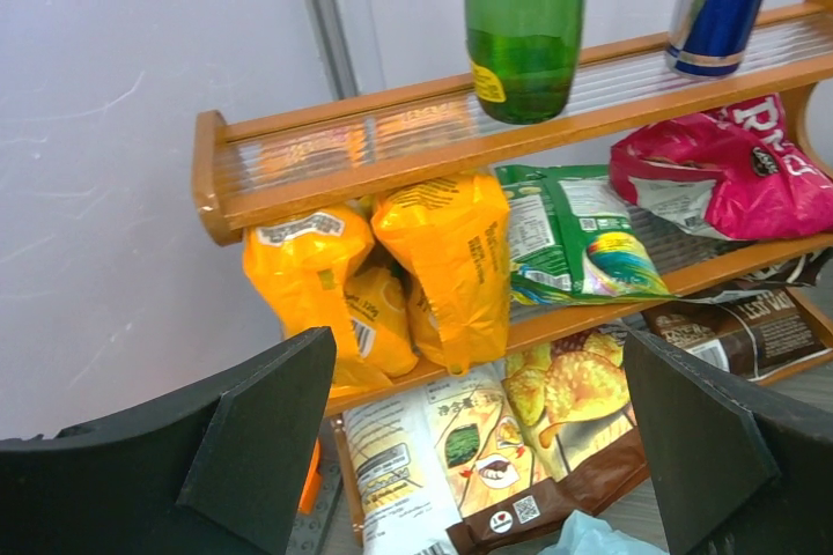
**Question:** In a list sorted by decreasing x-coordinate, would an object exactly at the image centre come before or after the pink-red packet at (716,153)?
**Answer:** After.

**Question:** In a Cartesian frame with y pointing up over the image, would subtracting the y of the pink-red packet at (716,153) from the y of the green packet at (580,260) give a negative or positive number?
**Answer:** Negative.

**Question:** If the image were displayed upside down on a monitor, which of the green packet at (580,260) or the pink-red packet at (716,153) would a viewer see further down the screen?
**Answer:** The pink-red packet.

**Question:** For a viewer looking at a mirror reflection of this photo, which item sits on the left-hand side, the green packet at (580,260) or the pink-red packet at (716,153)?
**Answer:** The pink-red packet.

